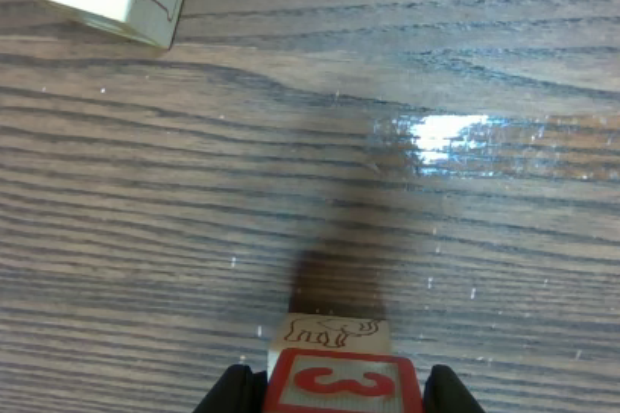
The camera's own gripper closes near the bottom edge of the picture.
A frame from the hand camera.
From the current fingertip position, the tower at (x=341, y=386) is reached by moving 4 mm right, 5 mm up and 2 mm back.
